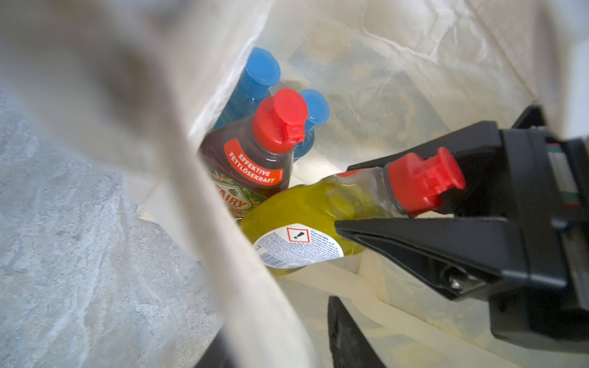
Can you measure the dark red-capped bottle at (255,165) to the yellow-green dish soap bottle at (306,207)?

Roughly 4.3 centimeters.

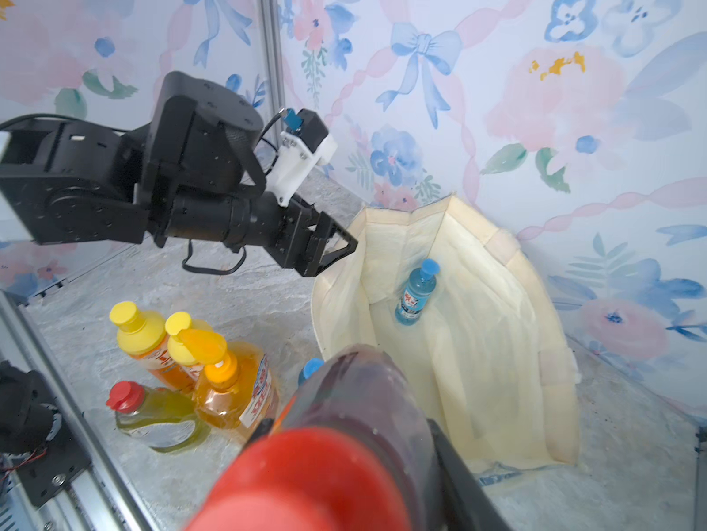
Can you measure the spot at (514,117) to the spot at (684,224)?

Roughly 29.9 centimeters.

